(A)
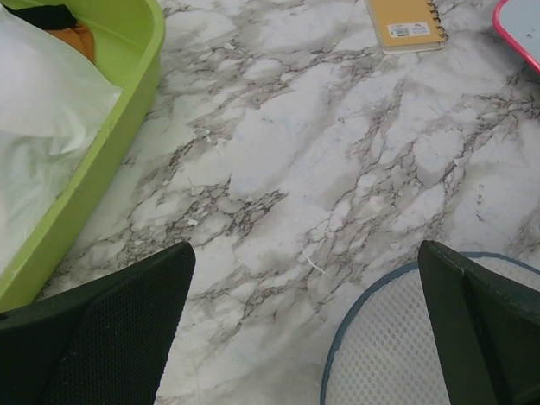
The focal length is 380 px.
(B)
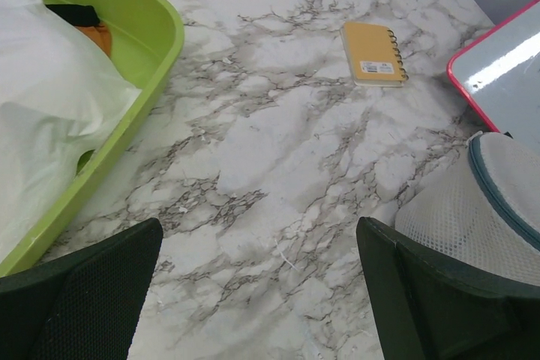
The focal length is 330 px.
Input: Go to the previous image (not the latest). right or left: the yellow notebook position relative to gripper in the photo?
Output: right
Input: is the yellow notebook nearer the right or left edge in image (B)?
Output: right
